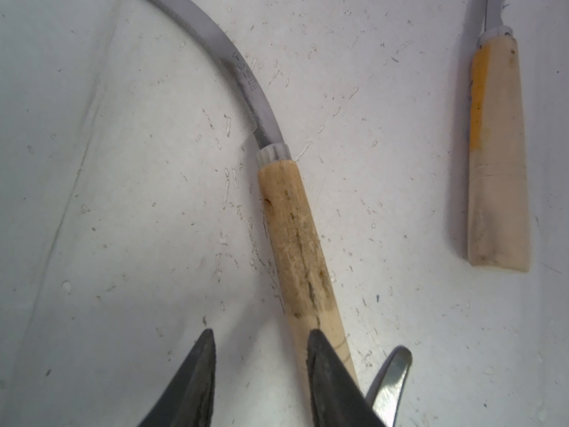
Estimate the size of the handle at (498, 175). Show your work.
Physical size ≈ 12.6 cm
Opposite edges: (498, 36), (498, 267)
Size in the image = 267 − 36 = 231 px
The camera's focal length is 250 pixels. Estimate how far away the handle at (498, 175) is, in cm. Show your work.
Depth = focal length × physical size ÷ size in the image = 250 × 12.6 ÷ 231 = 13.6 cm
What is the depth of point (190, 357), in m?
0.08
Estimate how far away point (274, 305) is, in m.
0.12
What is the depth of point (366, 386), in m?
0.12
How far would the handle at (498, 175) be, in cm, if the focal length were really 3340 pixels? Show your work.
Depth = focal length × physical size ÷ size in the image = 3340 × 12.6 ÷ 231 = 182.2 cm
